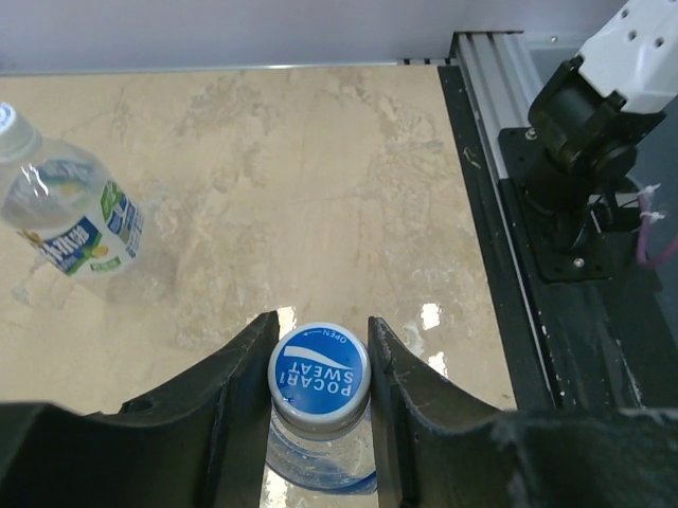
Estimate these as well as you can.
Measured from the camera, the spot at pixel x=517, y=216 is 17 inches away.
The camera's distance to the spot at pixel x=514, y=258 is greater than its distance to the spot at pixel x=1, y=141 by 7 inches.
From the viewpoint of this photo, the spot at pixel x=34, y=22 is 22 inches away.
Seen from the camera, the spot at pixel x=168, y=34 lies at a depth of 22 inches.
